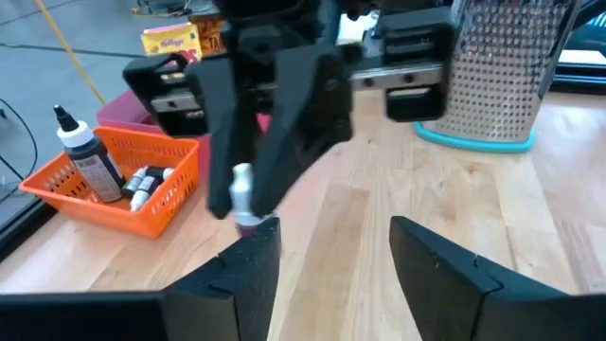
Prompt: If the robot kept only the right half of the image, would the white cap @ <74, 137> still be visible?
(1) yes (2) no
Response: (2) no

Prompt: Seen from the camera, would moving leftward make the gripper's sideways miss of the small bottle @ <87, 152> worse?
(1) no (2) yes
Response: (1) no

